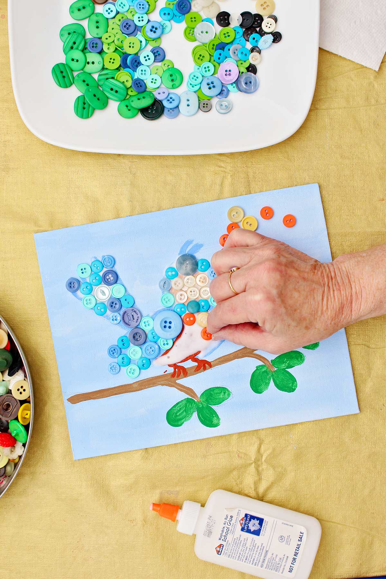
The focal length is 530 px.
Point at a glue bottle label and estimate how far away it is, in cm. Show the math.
Location: (260, 541)
Endpoints: (205, 532), (301, 553)
Size in pixels = √((301 − 205)² + (553 − 532)²) = 98 px
Physical size ≈ 9.0 cm
Depth = focal length × physical size ÷ size in pixels = 530 × 9.0 ÷ 98 = 48.7 cm
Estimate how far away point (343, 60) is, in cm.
52.9
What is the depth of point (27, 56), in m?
0.509
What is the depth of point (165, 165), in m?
0.532
